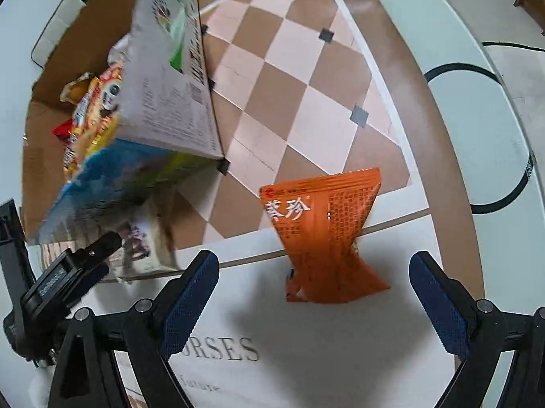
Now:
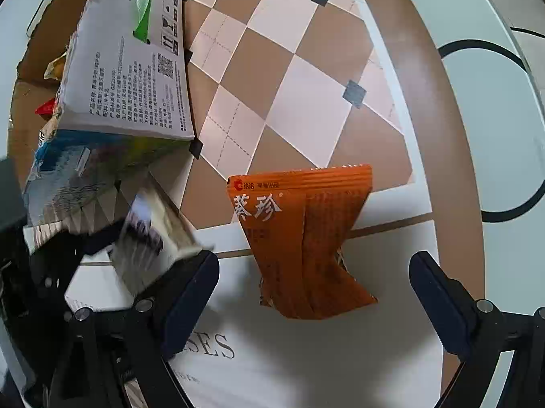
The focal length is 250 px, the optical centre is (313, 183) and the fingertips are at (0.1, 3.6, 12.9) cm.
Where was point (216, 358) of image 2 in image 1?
[239, 363]
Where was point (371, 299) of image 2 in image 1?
[384, 286]
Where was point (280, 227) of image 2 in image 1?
[309, 223]
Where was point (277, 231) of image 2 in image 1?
[306, 226]
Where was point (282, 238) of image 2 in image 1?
[310, 231]
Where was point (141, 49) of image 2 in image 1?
[177, 77]
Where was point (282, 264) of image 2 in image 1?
[311, 254]
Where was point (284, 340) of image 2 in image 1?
[305, 338]
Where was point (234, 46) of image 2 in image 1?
[254, 78]
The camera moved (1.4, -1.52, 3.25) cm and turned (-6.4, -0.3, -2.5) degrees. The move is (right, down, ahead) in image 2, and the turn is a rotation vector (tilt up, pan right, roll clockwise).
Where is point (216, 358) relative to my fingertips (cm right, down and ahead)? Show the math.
In image 1: (239, 363)
Lens distortion: too large to triangulate
Depth ~ 19.2 cm
Right of the camera ~ -9.9 cm
Down from the camera ~ 17.8 cm
From the fingertips = (right, down, depth) - fingertips = (-9.9, 17.8, 19.2) - (0.1, 3.6, 12.9) = (-10.0, 14.2, 6.3) cm
Would the fingertips close on that exact spot? no
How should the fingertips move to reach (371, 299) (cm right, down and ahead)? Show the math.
In image 1: (384, 286)
Lens distortion: large, but it mostly cancels out here
Without the rotation = (384, 286) rotated by (6.4, 0.3, 2.5) degrees = (379, 258)
Shift in y = 258 - 299 = -41 px
Pixels from centre = 258 - 183 = 75 px
Depth = (focal length * move down - pixels from centre * move ahead) / shift = (250 * (-1.52) - 75 * 3.25) / (-41) = (-380 - 243.75) / (-41) = -623.75 / (-41) = 15.2 cm
Right of the camera ~ 3.9 cm
Down from the camera ~ 7.9 cm
From the fingertips = (right, down, depth) - fingertips = (3.9, 7.9, 15.2) - (0.1, 3.6, 12.9) = (3.8, 4.3, 2.3) cm
Would the fingertips close on that exact spot? no
